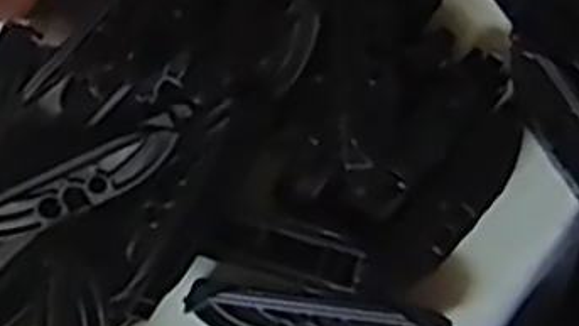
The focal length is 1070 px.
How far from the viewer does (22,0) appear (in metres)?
0.312

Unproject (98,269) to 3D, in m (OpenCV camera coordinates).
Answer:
(-0.058, 0.032, 0.332)

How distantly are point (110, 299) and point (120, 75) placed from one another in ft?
0.230

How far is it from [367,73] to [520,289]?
0.091 m

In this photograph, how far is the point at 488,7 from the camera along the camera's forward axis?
36.5 cm

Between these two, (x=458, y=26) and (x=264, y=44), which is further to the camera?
(x=458, y=26)

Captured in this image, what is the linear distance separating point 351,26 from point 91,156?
0.293 feet

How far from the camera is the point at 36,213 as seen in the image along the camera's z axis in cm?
33.1

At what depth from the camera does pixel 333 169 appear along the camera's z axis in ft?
1.107

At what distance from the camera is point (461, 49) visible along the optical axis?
355mm

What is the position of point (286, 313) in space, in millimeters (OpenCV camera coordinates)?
(-1, 46, 333)

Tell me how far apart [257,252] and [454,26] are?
103mm

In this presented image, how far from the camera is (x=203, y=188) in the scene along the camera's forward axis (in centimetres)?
32.6

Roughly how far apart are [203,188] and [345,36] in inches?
2.53

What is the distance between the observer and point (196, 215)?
1.078ft

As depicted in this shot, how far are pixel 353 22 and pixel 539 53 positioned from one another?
2.55 inches

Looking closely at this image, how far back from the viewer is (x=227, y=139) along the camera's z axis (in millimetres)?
325

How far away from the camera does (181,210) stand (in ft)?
1.072

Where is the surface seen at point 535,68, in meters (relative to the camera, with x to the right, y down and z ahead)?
(0.080, -0.031, 0.342)
